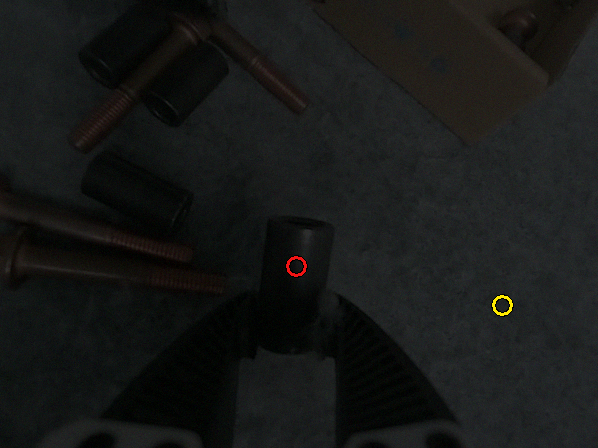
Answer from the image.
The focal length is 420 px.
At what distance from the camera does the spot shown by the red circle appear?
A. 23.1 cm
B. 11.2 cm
B. 11.2 cm
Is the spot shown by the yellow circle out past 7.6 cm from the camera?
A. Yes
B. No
A. Yes
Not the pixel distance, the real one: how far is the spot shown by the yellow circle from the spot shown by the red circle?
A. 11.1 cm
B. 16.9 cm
A. 11.1 cm
